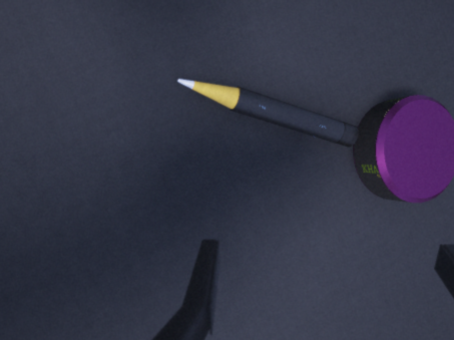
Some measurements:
the marker ahead of fingertips along the gripper's axis = 7 inches
the spot at pixel (428, 44) lateral offset from the gripper axis = Right by 5 inches
gripper-closest of the can and the spot at pixel (376, 39) = The can
Image-frame vertical shift to point the gripper at the spot at pixel (428, 44) = Up
end effector to the spot at pixel (428, 44) axial = 11 inches
